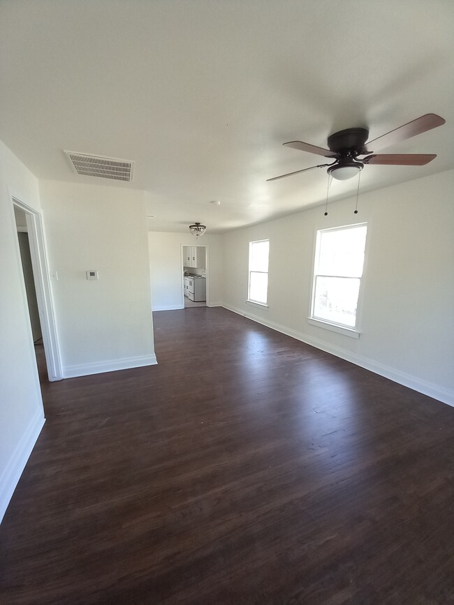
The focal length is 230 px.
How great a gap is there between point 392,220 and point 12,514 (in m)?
4.51

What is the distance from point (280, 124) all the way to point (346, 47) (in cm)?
61

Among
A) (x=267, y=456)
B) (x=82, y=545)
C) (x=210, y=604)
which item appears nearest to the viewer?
(x=210, y=604)

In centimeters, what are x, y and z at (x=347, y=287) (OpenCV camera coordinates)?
(196, -25, 377)

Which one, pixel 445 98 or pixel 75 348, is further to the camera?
pixel 75 348

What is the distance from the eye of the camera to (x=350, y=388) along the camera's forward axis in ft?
9.57

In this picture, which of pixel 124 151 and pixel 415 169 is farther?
pixel 415 169

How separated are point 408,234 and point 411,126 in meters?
2.00

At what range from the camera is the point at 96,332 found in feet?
10.6

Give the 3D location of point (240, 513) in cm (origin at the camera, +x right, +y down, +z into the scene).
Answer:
(8, 131, 144)

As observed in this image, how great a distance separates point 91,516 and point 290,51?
9.07 ft

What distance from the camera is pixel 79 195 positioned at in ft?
9.56

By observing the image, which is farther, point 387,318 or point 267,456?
point 387,318

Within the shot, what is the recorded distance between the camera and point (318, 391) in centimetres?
285

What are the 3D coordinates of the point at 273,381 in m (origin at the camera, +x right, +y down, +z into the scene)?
(0.61, 1.04, 3.07)

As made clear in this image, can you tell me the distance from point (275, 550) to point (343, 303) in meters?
3.37

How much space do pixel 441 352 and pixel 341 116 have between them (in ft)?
8.86

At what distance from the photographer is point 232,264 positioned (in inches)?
281

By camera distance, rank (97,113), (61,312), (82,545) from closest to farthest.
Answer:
1. (82,545)
2. (97,113)
3. (61,312)

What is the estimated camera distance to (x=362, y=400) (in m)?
2.66

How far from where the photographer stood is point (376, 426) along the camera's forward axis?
224 cm

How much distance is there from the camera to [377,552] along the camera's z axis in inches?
49.4

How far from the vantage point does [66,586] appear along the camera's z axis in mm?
1098
